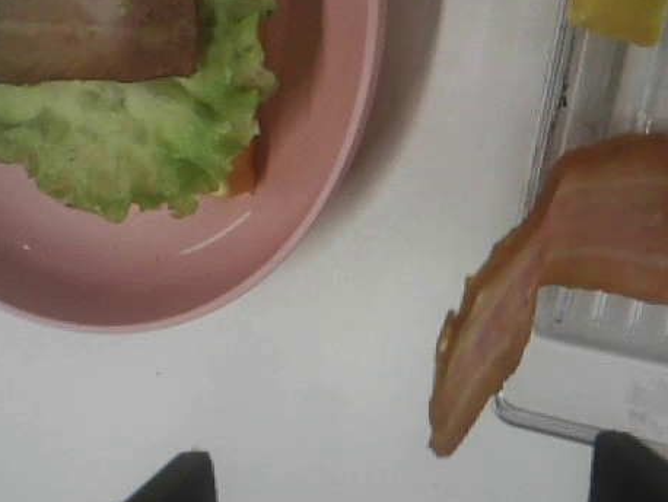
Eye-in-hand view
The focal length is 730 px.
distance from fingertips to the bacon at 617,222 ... 5 in
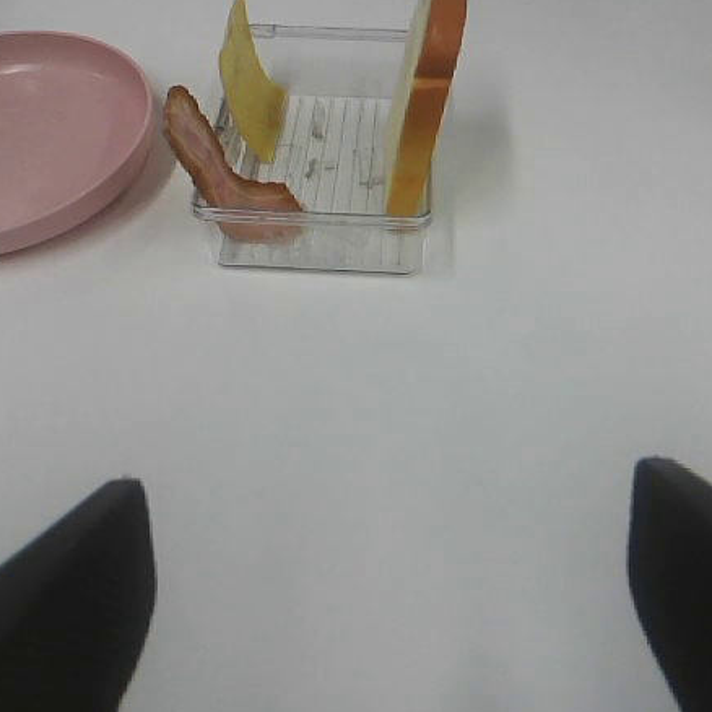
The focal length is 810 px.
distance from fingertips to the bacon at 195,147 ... 14 in
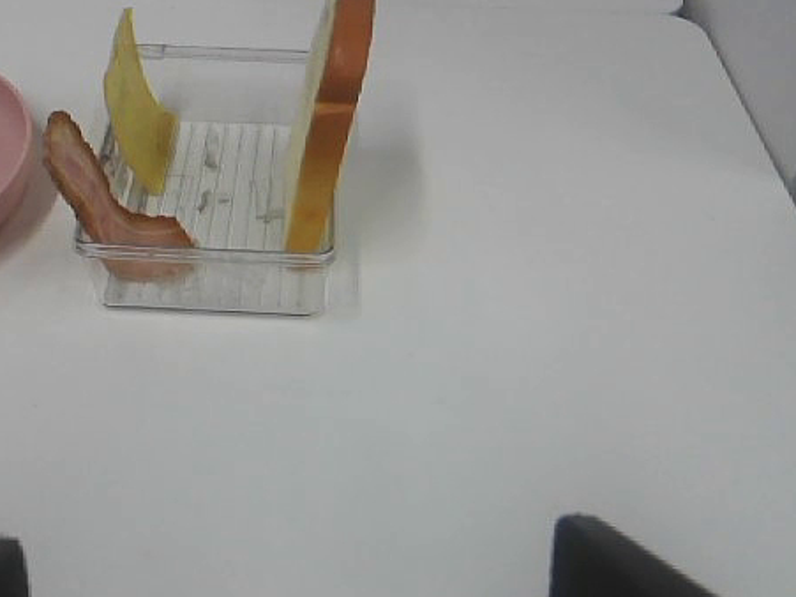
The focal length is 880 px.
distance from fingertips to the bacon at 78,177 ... 14 in
